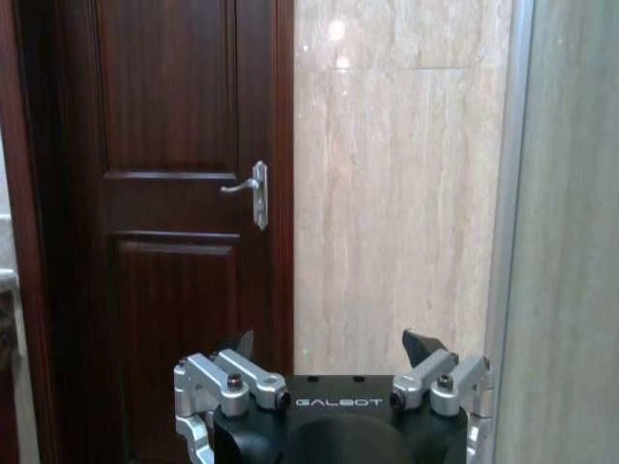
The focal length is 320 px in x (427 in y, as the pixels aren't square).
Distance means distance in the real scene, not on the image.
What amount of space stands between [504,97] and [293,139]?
50.7 centimetres

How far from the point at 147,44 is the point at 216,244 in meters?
0.484

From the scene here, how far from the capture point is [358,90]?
0.780 metres

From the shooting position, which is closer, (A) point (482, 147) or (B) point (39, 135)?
(A) point (482, 147)

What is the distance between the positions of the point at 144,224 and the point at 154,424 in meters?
0.541

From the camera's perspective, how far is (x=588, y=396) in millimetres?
736

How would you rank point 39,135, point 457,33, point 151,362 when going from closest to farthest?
point 457,33 < point 39,135 < point 151,362

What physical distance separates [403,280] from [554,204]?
0.362 m

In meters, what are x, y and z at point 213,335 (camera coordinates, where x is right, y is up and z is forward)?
(-0.322, -0.239, 1.029)

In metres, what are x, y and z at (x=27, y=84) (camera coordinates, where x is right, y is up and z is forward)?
(-0.798, 0.324, 0.883)

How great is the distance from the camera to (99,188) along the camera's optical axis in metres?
1.005

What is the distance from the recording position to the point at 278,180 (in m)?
0.809

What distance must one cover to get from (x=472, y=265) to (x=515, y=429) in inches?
13.20

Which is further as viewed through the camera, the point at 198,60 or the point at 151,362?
the point at 151,362

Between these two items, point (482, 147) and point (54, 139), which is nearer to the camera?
point (482, 147)

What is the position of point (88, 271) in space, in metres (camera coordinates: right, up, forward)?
(-0.746, -0.082, 1.047)

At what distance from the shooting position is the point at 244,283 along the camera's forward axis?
99.1cm

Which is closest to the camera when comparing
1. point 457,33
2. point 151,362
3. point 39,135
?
point 457,33

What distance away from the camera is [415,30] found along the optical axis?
74.9cm

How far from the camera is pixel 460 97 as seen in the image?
750 mm

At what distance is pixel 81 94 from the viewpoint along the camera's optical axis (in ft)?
3.181

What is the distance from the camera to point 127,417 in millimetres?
1116

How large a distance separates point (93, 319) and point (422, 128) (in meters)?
1.136
